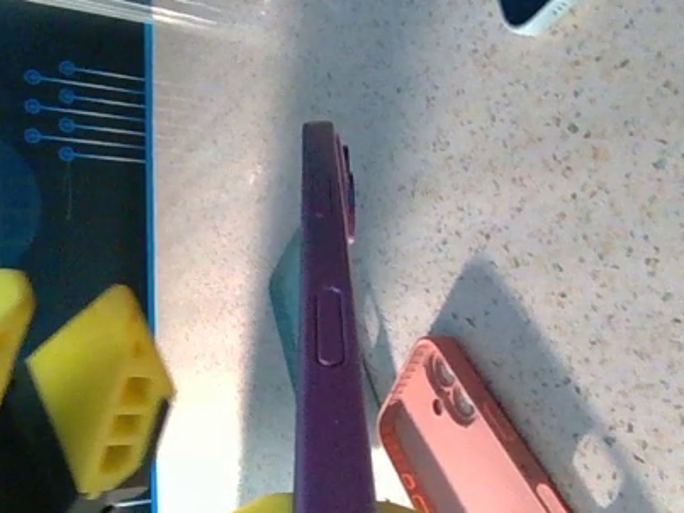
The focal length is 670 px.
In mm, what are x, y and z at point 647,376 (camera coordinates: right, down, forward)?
(101, 39, 217)

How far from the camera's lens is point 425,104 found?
0.331 metres

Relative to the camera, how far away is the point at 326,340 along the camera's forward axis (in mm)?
94

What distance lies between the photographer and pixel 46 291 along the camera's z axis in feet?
2.590

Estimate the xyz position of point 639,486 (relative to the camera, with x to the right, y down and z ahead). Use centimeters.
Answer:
(9.9, 7.7, 21.7)

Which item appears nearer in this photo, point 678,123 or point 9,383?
point 678,123

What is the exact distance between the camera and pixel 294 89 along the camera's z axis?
0.461 metres

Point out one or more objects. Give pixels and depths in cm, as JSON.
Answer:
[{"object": "purple-edged phone", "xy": [328, 299], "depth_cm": 10.2}, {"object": "pink phone case", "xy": [501, 469], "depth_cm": 27.0}]

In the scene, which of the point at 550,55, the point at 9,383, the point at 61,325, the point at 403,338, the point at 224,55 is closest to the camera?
the point at 9,383

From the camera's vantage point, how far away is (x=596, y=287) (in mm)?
237

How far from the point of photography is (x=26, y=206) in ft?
2.592

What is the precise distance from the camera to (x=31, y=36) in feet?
2.676

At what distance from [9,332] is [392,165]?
226 mm

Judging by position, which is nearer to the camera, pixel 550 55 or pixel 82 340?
pixel 82 340

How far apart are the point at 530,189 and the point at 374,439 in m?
0.159

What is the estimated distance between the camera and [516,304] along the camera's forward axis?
270 millimetres

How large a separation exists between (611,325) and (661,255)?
0.030 meters

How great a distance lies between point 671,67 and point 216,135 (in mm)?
445
